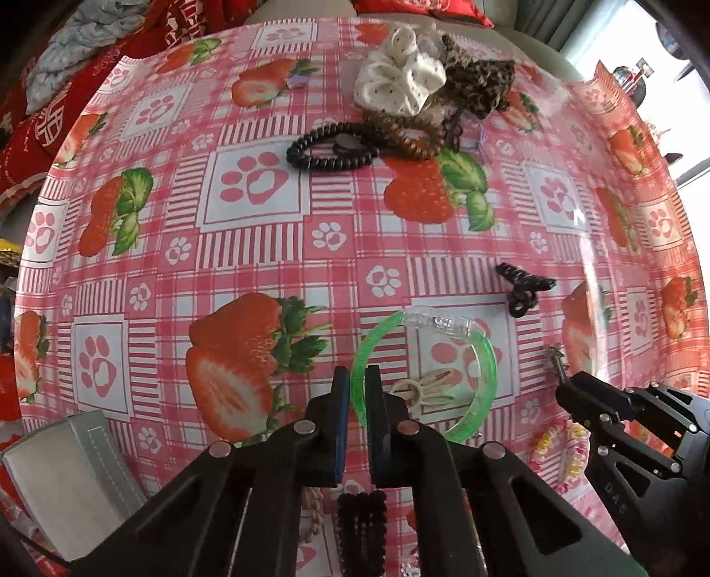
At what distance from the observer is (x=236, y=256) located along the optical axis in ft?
0.454

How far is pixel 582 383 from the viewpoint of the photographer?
0.123 m

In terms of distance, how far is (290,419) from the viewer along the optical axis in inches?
5.05

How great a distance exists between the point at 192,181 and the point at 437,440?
0.193 metres

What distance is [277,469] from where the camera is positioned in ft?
0.197

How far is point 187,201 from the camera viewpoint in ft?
0.461

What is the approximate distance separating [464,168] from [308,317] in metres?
0.145

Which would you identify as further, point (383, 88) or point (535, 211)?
point (535, 211)

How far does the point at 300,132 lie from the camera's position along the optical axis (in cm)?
15.6

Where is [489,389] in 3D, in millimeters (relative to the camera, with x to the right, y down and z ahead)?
(70, 46, 129)

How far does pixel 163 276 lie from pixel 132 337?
0.143 ft

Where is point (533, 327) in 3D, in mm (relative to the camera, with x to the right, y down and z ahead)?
(114, 16, 152)

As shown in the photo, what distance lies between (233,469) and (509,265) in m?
0.173

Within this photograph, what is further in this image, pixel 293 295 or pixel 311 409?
pixel 293 295

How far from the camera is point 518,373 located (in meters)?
0.146

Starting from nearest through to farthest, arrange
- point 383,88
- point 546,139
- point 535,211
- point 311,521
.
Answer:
point 311,521
point 383,88
point 535,211
point 546,139

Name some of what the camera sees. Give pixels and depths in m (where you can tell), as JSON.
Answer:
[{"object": "cream hair clip", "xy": [425, 386], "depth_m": 0.136}, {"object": "grey box", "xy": [71, 475]}, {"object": "leopard scrunchie", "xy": [483, 80]}, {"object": "green translucent bangle", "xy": [474, 391]}, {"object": "strawberry tablecloth", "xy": [248, 266], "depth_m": 0.138}, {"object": "cream scrunchie", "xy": [399, 76], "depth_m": 0.133}]

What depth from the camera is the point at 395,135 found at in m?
0.150
